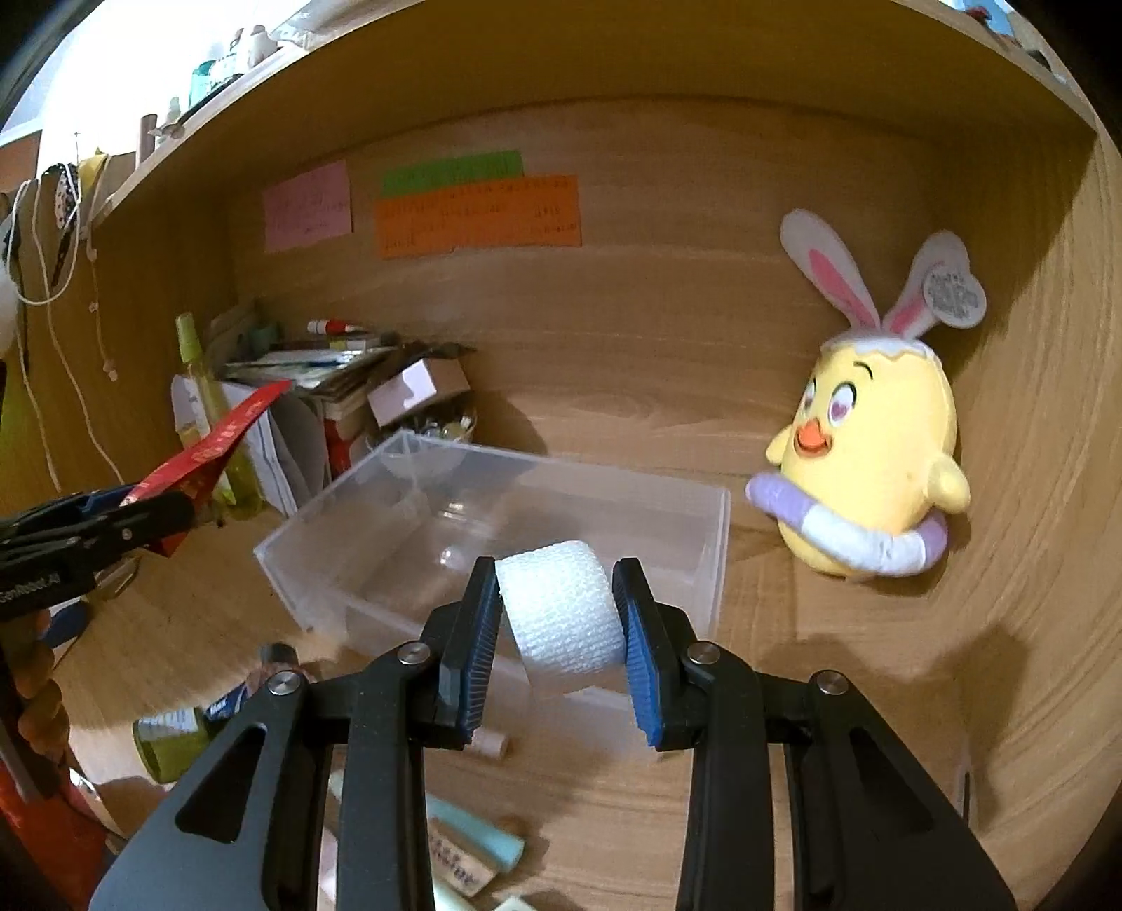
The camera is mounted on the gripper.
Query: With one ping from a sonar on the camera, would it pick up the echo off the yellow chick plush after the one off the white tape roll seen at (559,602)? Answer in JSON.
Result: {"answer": "yes"}
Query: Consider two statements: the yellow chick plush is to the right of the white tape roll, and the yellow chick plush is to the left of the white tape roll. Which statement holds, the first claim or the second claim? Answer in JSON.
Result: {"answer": "the first claim"}
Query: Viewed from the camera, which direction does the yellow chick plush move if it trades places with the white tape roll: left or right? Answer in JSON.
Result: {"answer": "left"}
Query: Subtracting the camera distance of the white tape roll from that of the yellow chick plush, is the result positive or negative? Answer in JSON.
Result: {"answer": "positive"}
